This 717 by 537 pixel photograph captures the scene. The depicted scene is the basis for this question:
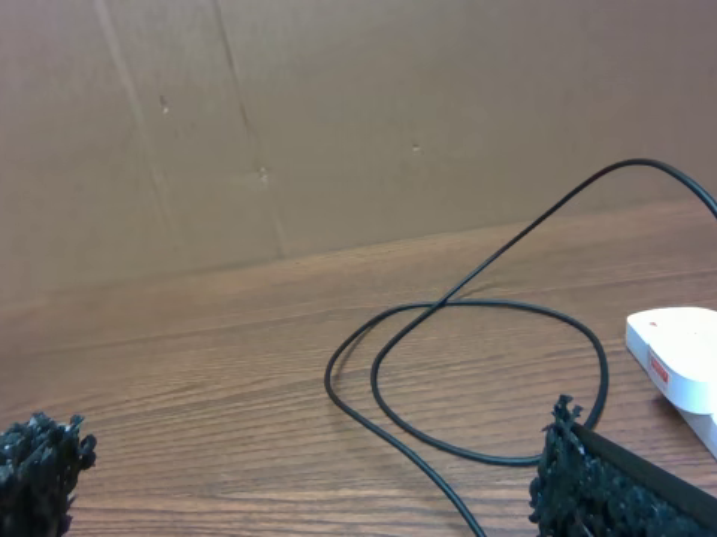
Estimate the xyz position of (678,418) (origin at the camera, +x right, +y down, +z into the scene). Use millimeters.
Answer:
(195, 92, 315)

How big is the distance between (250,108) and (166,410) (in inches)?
14.19

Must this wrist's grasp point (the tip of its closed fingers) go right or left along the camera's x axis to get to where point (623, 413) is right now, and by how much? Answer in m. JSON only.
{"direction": "right", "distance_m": 0.177}

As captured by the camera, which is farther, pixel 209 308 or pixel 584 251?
pixel 209 308

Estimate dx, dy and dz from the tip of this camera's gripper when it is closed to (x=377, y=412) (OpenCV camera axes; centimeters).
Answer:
(2.2, 7.3, 26.9)

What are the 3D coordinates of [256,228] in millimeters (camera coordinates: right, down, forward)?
(-138, -53, 640)

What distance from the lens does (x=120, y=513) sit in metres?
0.316

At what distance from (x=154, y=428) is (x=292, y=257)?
1.031 feet

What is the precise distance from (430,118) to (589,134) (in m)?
0.177

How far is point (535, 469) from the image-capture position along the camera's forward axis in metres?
0.299

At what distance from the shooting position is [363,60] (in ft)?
1.790

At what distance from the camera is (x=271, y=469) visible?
1.086 ft

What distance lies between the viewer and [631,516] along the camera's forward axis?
0.244 ft

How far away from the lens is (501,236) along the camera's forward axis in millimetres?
589

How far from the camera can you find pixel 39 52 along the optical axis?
1.821ft

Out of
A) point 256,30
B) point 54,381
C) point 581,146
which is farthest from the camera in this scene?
point 581,146

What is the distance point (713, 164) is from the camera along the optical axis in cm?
57.7

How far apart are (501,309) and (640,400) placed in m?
0.141

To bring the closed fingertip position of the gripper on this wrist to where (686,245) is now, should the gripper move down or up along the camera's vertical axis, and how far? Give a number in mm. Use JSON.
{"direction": "up", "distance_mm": 57}

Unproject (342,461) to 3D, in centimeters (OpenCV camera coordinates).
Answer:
(-1.1, 13.0, 32.7)

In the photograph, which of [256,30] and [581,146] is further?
[581,146]

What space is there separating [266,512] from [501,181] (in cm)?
45.4

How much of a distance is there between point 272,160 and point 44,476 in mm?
552

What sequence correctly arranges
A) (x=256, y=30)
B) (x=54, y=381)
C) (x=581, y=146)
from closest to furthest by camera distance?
(x=54, y=381), (x=256, y=30), (x=581, y=146)

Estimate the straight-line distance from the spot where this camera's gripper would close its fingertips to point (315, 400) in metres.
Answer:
0.302

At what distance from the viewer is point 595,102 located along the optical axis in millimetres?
555

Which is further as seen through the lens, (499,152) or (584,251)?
(499,152)
